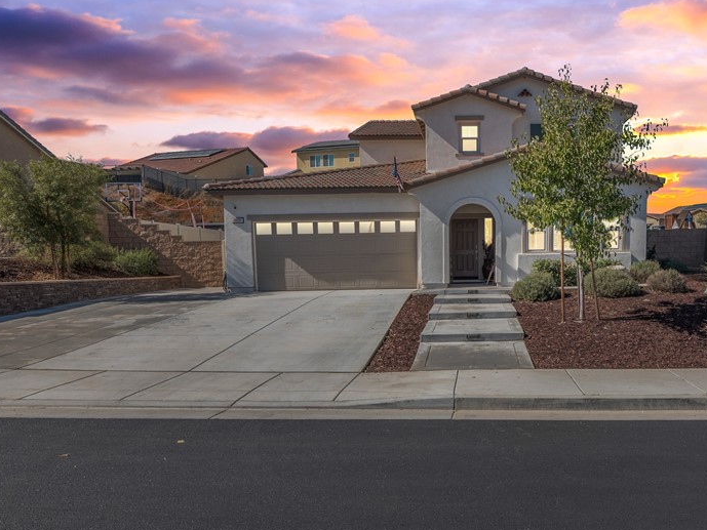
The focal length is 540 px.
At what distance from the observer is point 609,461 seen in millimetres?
5135

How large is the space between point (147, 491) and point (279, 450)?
4.22 feet

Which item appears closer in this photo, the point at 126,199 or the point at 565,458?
the point at 565,458

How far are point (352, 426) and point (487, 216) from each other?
13.4 metres

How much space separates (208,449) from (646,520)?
14.2 ft

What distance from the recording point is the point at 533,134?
804 inches

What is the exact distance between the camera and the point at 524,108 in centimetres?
1969

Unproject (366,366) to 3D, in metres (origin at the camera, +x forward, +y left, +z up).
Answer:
(9.20, -0.27, -1.69)

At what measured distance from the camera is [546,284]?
13.3 meters

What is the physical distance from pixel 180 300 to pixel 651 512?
1523 centimetres

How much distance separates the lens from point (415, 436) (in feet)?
20.3

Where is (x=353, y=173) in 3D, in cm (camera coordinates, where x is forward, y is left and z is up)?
(2025, -9, 346)

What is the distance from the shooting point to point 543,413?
6656 millimetres

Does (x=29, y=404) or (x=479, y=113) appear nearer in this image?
(x=29, y=404)

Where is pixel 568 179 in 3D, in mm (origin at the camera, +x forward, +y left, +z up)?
(10031, -4256, 1679)

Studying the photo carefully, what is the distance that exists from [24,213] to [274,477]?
15.5 metres

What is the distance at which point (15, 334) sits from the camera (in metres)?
13.0

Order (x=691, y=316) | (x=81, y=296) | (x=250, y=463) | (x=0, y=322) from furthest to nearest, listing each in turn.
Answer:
(x=81, y=296) > (x=0, y=322) > (x=691, y=316) > (x=250, y=463)

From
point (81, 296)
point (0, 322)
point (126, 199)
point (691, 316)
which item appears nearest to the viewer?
point (691, 316)

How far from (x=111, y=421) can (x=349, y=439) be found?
10.2 feet

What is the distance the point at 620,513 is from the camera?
13.8 feet

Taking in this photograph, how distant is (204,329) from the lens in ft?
41.2

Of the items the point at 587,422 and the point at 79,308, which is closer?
the point at 587,422
